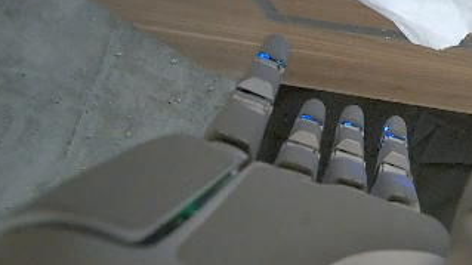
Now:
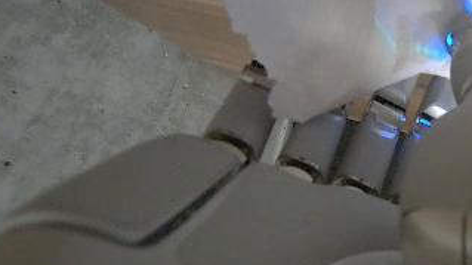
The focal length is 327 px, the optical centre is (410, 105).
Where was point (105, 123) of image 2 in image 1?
[28, 89]
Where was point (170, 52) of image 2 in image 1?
[98, 16]
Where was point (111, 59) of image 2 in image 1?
[29, 19]
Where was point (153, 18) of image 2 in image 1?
out of view
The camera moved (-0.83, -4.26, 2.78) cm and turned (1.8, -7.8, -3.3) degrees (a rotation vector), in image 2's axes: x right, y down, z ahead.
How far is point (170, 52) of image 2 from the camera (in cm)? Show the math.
Same point in image 1: (98, 16)
Lens distortion: small, but non-square pixels can throw off triangulation
Estimated depth ≈ 40.2 cm
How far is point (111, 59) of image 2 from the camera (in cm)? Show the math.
Same point in image 1: (29, 19)
Lens distortion: small, but non-square pixels can throw off triangulation
Estimated depth ≈ 34.2 cm
